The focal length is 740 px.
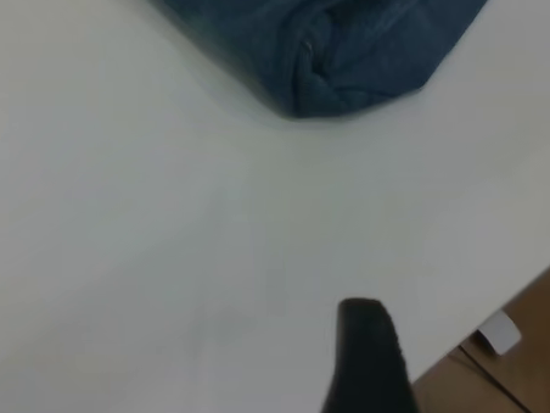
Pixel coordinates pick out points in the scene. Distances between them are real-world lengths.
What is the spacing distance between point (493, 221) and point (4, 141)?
32.1 centimetres

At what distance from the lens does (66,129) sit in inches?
19.27

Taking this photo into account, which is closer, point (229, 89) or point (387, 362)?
point (387, 362)

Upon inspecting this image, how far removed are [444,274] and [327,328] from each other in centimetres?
8.3

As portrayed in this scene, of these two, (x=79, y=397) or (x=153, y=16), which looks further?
(x=153, y=16)

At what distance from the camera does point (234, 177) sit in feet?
1.588

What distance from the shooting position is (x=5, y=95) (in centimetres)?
49.8

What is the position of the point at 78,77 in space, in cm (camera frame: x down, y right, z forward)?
(-8.9, -13.6, 51.1)

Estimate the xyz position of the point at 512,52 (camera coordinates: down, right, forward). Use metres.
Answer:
(-0.113, 0.174, 0.555)

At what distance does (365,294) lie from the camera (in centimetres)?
45.6

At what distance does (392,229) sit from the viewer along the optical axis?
47.8 cm

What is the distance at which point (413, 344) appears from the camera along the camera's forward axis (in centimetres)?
44.5

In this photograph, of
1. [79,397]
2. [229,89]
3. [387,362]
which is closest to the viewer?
[387,362]

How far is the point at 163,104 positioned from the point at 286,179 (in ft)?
0.330

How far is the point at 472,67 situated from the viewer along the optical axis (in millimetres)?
546

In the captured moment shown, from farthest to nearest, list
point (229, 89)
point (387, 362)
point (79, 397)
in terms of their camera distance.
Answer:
point (229, 89), point (79, 397), point (387, 362)

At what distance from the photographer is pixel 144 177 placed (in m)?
0.478

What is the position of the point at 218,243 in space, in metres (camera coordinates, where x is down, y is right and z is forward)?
(0.023, -0.035, 0.461)

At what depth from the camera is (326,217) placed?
477 millimetres

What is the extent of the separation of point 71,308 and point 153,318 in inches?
1.91

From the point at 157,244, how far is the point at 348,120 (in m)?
0.159

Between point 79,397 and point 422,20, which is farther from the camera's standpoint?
point 422,20

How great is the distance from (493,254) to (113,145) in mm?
253
